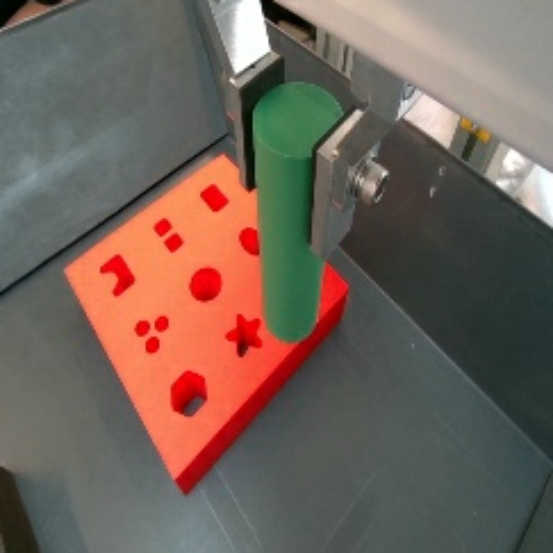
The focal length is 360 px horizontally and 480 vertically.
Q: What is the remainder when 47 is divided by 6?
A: The remainder is 5, because 6 times 7 is 42 and 47 minus 42 is 5.
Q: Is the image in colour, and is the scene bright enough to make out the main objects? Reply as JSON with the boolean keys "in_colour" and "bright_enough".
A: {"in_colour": true, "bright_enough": true}
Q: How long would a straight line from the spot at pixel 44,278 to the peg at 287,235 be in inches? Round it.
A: About 17 inches
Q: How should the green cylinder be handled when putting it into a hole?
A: Keep a steady grip on its sides, hold it upright, and lower it gently into a matching round hole.
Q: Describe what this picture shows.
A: A metal gripper holds a green cylinder over a red board with variously shaped holes, which rests on a dark grey surface.
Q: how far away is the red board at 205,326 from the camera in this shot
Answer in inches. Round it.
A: About 14 inches
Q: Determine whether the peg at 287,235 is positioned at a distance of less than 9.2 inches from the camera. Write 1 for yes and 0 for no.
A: 1
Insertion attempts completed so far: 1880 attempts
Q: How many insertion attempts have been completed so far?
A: 1880 attempts
